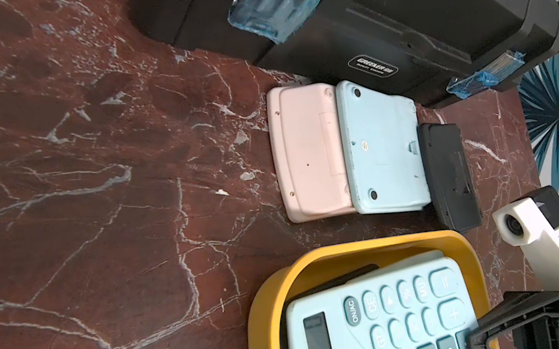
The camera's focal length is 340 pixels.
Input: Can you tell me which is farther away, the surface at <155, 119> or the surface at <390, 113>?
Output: the surface at <390, 113>
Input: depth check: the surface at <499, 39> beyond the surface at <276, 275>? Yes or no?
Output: yes
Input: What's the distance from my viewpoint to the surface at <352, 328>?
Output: approximately 21.8cm
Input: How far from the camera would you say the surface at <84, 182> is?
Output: approximately 23.8cm
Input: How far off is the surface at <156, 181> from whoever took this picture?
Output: approximately 25.8cm
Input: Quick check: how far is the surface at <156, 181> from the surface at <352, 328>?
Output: approximately 16.7cm
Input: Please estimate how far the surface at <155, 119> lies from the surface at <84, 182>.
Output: approximately 6.3cm
